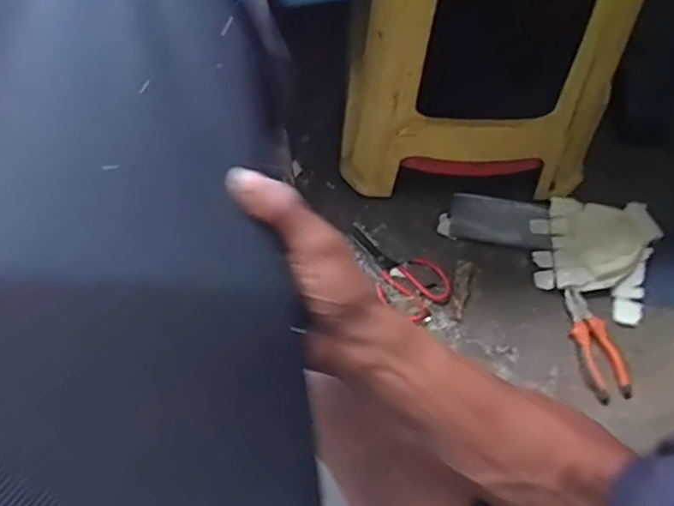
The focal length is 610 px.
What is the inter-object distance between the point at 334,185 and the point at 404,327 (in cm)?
59.1

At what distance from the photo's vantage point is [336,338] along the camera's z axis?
382 mm

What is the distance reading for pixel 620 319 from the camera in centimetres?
89.0

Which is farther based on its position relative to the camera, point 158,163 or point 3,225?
point 158,163

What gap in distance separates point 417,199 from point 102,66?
69.5 centimetres

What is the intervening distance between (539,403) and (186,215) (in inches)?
10.75

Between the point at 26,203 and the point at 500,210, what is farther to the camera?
the point at 500,210

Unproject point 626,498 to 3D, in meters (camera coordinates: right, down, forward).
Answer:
(0.183, 0.155, 0.391)

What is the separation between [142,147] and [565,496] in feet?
1.155

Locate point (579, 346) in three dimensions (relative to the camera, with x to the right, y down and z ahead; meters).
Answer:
(0.339, 0.130, 0.865)

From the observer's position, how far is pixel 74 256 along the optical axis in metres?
0.289

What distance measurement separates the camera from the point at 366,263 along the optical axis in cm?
90.9

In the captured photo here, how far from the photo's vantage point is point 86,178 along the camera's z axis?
29.1 centimetres

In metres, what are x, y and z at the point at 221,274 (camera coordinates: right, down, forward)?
(-0.061, 0.012, 0.320)

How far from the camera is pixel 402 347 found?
1.271ft

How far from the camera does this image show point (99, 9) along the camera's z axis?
326 mm

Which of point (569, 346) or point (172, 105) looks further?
point (569, 346)

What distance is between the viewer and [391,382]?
1.282 ft

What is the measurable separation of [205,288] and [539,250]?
2.339ft

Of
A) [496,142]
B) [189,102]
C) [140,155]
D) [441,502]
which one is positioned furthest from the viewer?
[496,142]

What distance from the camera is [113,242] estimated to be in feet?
0.973

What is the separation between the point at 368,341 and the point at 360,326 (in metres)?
0.012

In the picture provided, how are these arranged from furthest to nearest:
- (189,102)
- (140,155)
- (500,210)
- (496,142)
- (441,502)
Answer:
(500,210) > (496,142) > (441,502) > (189,102) > (140,155)
